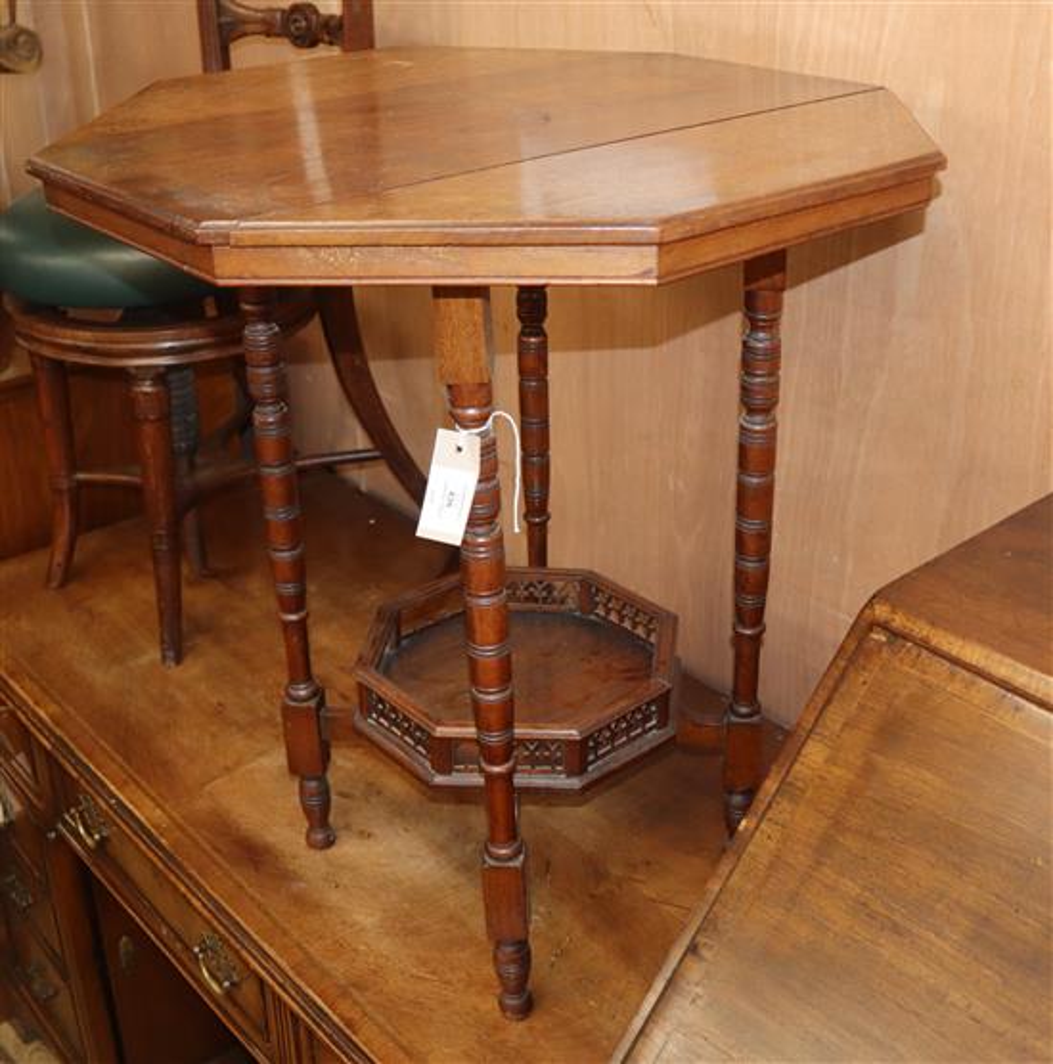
**Is the paper price tag set back farther from the camera than the surface at [448, 860]? Answer yes or no.**
no

**What's the camera's distance to the turned table leg at [487, 640]?**
1.88 metres

**Give me the depth of the surface at [885, 44].**
2.10 metres

**What's the length of the vector from the paper price tag at [450, 487] to the turned table leg at [487, 640]?**
0.14 metres

**what depth is the surface at [152, 408] at**
2.58 metres

**Please tell me the depth of the surface at [860, 532] as seen from the camera.**
2.32 metres

